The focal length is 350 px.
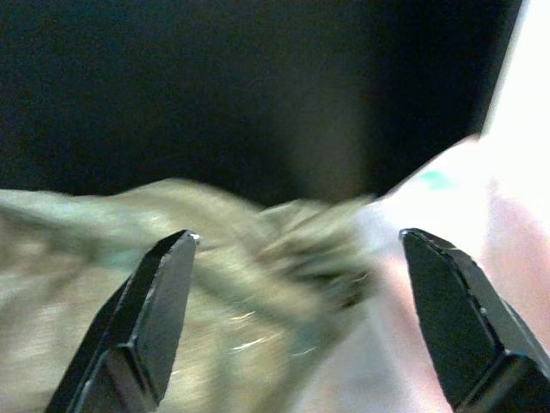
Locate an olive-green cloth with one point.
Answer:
(249,297)

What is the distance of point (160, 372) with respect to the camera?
79 millimetres

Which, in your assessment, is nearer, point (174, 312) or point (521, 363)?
point (521, 363)

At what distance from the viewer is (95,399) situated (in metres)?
0.062

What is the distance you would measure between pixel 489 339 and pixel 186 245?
0.078m

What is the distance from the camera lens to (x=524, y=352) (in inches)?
2.57

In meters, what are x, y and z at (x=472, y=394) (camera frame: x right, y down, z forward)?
(0.042, 0.041, 0.075)

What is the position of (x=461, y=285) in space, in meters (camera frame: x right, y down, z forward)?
(0.043, 0.019, 0.081)

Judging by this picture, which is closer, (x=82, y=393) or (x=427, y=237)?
(x=82, y=393)

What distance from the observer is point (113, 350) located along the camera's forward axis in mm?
66

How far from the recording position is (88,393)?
0.061m

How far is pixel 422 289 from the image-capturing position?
100 mm

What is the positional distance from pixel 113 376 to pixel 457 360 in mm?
74

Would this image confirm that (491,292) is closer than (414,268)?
Yes

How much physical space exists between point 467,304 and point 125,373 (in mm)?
74

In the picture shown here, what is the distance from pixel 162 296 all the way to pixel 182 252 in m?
0.019

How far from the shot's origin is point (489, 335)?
71 millimetres

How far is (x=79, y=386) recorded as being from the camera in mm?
61
